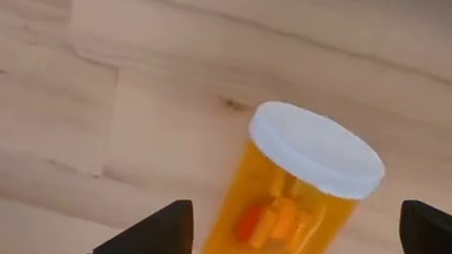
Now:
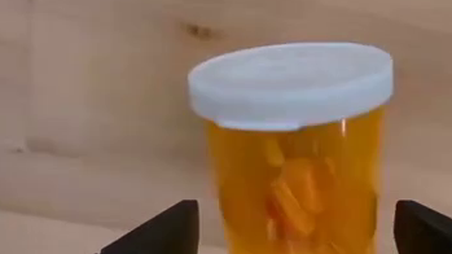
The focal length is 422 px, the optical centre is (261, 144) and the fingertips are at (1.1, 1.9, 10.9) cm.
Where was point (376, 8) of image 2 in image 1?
[368, 99]
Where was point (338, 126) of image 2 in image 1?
[323, 195]
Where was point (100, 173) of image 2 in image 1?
[149, 197]
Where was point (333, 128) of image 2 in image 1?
[319, 195]
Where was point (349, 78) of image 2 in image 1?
[350, 170]
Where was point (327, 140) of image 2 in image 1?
[311, 199]
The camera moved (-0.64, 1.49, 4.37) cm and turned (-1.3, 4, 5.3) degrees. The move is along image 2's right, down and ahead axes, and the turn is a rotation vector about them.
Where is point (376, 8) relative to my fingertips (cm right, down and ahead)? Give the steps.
In image 1: (368, 99)
Lens distortion: small
Without the rotation = (368, 99) rotated by (1.3, -4, -5.3) degrees = (332, 82)
Disparity in y = 82 - 8 = 74 px
Pixels from centre = 82 - 144 = -62 px
Depth = (focal length × move down - pixels from centre × move ahead) / disparity = (422 × 1.49 - (-62) × 4.37) / 74 = (628.78 - (-270.94)) / 74 = 899.72 / 74 = 12.2 cm
Right of the camera = (x - centre x) × depth / focal length = (376 - 261) × 12.2 / 422 = 3.3 cm
Down from the camera = (y - centre y) × depth / focal length = (8 - 144) × 12.2 / 422 = -3.9 cm
Offset = (right, down, depth) - fingertips = (3.3, -3.9, 12.2) - (1.1, 1.9, 10.9) = (2.2, -5.8, 1.3) cm
Between the fingers? no
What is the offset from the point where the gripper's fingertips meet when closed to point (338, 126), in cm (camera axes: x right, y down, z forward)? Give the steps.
In image 1: (323, 195)
Lens distortion: small
Without the rotation = (323, 195) rotated by (1.3, -4, -5.3) degrees = (297, 180)
Disparity in y = 180 - 126 = 54 px
Pixels from centre = 180 - 144 = 36 px
Depth = (focal length × move down - pixels from centre × move ahead) / disparity = (422 × 1.49 - 36 × 4.37) / 54 = (628.78 - 157.32) / 54 = 471.46 / 54 = 8.7 cm
Right of the camera = (x - centre x) × depth / focal length = (338 - 261) × 8.7 / 422 = 1.6 cm
Down from the camera = (y - centre y) × depth / focal length = (126 - 144) × 8.7 / 422 = -0.4 cm
Offset = (right, down, depth) - fingertips = (1.6, -0.4, 8.7) - (1.1, 1.9, 10.9) = (0.5, -2.3, -2.2) cm
Between the fingers? no
